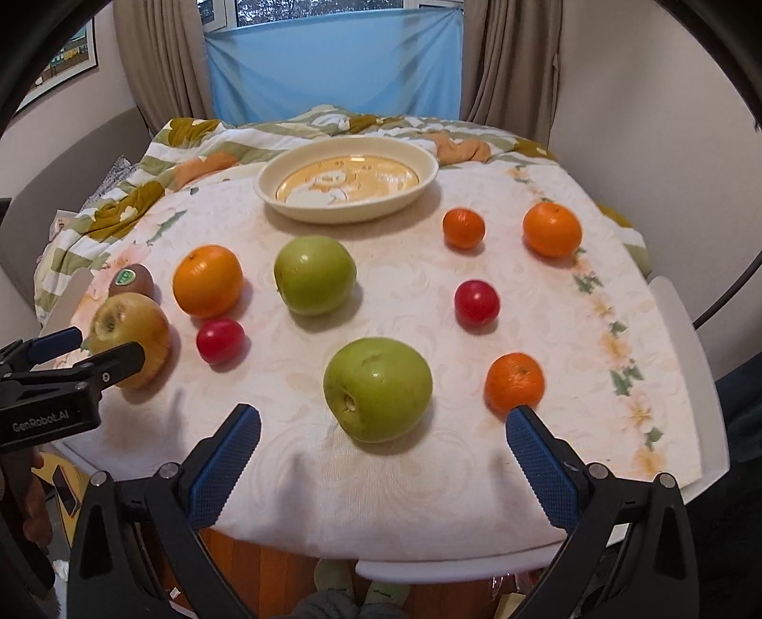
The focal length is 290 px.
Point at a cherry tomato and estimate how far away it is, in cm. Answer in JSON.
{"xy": [477, 302], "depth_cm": 17.9}
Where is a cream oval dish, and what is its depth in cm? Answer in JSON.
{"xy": [347, 179], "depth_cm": 31.1}
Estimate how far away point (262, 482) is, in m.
0.135
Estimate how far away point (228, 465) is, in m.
0.078
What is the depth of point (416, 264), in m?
0.231
